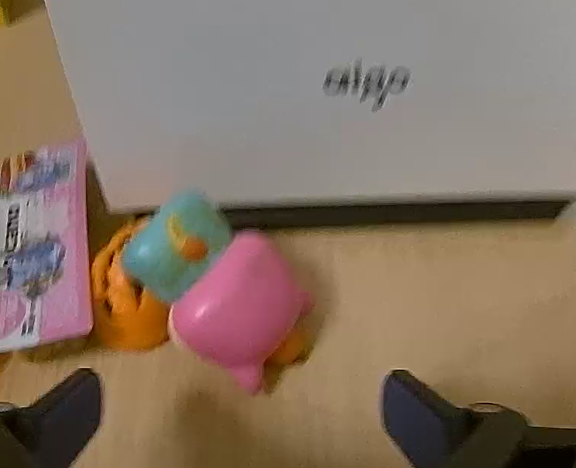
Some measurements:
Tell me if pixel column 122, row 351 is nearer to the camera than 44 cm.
Yes
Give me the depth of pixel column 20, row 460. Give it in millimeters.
72 mm
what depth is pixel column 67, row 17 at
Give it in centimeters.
17.6 cm
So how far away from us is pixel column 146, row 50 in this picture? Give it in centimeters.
18.7 cm
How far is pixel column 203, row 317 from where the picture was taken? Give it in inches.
6.9 in
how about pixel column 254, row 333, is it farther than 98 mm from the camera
Yes
